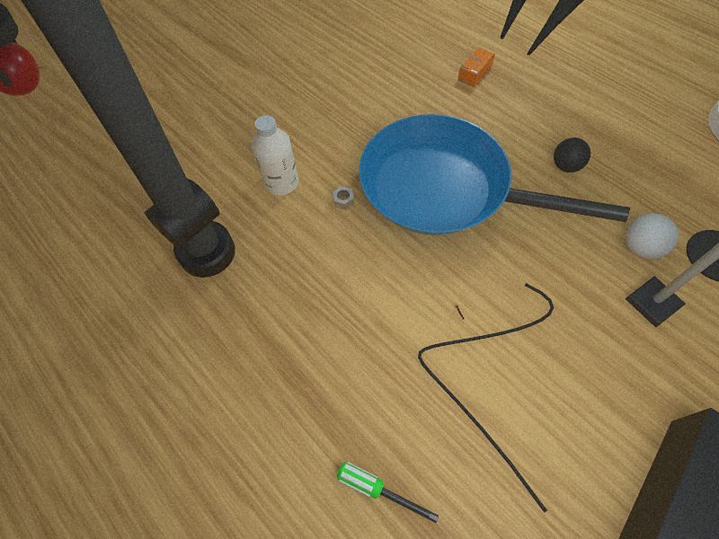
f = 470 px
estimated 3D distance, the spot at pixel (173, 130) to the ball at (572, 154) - 69.3 centimeters
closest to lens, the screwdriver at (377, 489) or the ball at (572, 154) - The screwdriver
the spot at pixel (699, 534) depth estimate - 46.8 centimeters
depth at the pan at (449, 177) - 78.9 centimeters
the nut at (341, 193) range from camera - 77.5 centimeters
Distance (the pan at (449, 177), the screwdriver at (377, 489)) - 49.3 centimeters
